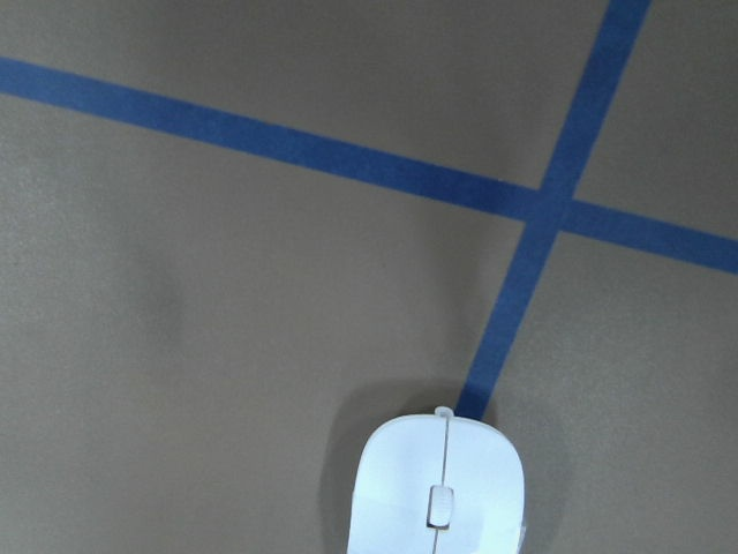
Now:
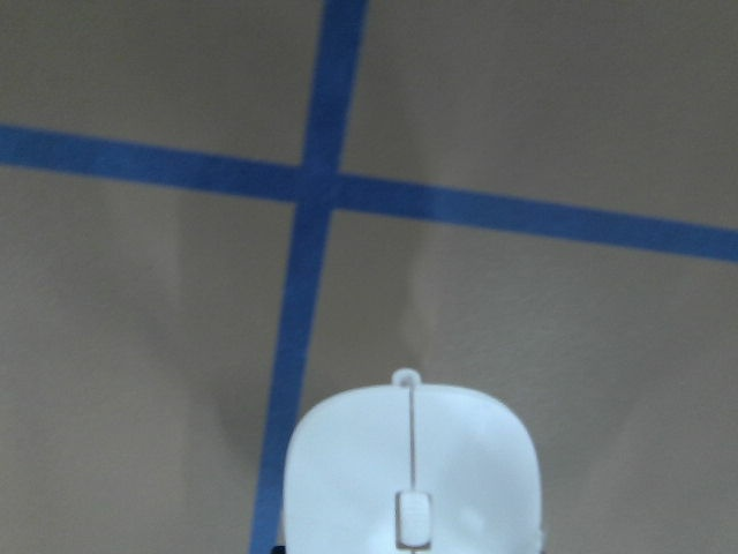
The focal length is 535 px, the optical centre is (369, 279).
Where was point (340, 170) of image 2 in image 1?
[574, 197]
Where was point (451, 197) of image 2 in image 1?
[671, 232]
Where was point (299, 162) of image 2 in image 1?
[537, 186]
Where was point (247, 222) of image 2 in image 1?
[479, 234]
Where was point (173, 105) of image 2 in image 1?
[441, 127]
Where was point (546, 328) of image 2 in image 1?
[737, 368]
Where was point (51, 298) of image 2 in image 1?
[294, 282]
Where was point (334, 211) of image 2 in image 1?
[560, 233]
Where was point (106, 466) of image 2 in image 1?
[300, 440]
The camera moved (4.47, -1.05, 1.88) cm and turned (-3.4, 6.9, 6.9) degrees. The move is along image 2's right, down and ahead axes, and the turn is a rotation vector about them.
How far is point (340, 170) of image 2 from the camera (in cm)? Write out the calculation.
Same point in image 1: (574, 197)
Lens distortion: small
With the camera's turn undone = (574, 197) rotated by (3.4, -6.9, -6.9) degrees = (492, 148)
Parallax in x = 492 - 340 = 152 px
Pixels from centre = 492 - 369 = 123 px
Depth = (focal length × move right - pixels from centre × move ahead) / parallax = (535 × 4.47 - 123 × 1.88) / 152 = (2391.45 - 231.24) / 152 = 2160.21 / 152 = 14.2 cm
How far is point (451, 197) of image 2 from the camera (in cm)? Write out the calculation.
Same point in image 1: (671, 232)
Lens distortion: small
With the camera's turn undone = (671, 232) rotated by (3.4, -6.9, -6.9) degrees = (584, 173)
Parallax in x = 584 - 451 = 133 px
Pixels from centre = 584 - 369 = 215 px
Depth = (focal length × move right - pixels from centre × move ahead) / parallax = (535 × 4.47 - 215 × 1.88) / 133 = (2391.45 - 404.2) / 133 = 1987.25 / 133 = 14.9 cm
